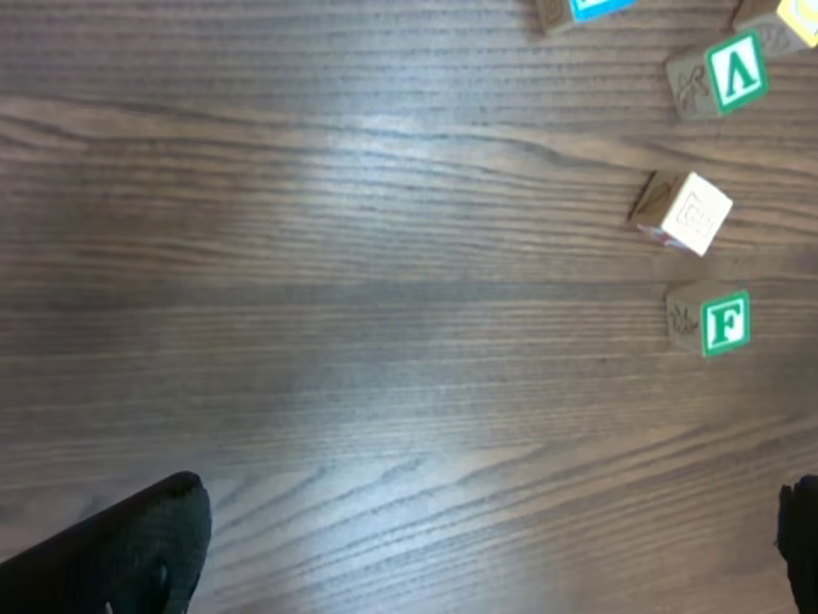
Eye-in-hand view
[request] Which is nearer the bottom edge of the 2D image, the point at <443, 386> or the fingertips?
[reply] the fingertips
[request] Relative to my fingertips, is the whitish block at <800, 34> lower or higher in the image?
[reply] higher
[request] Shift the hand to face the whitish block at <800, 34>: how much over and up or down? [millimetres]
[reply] right 146 mm, then up 74 mm
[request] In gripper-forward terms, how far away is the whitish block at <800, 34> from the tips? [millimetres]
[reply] 217 mm
